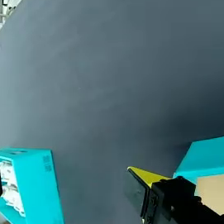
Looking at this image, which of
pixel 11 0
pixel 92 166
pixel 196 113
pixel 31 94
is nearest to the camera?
pixel 196 113

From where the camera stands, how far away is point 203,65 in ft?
0.90

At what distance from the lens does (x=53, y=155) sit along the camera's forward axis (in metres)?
0.53

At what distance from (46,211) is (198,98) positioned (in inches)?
20.54

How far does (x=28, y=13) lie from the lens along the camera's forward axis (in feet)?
1.82

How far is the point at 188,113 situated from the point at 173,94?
0.05 metres

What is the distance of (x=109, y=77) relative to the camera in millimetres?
387

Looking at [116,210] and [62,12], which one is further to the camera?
[62,12]

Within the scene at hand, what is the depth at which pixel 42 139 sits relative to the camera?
0.55 m

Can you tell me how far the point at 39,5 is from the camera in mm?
513

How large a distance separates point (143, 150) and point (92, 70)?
0.22m

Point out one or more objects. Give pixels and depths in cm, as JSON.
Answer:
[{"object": "shoebox", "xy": [36, 191], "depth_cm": 45.4}]

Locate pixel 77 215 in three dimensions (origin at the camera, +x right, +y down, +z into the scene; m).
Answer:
(-0.089, 0.330, 0.480)

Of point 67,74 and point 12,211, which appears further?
point 12,211

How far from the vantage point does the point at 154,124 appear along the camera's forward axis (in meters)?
0.34

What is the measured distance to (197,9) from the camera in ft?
0.85

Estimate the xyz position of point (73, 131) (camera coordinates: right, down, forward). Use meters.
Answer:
(-0.105, 0.052, 0.465)

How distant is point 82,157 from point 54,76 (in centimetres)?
25.1
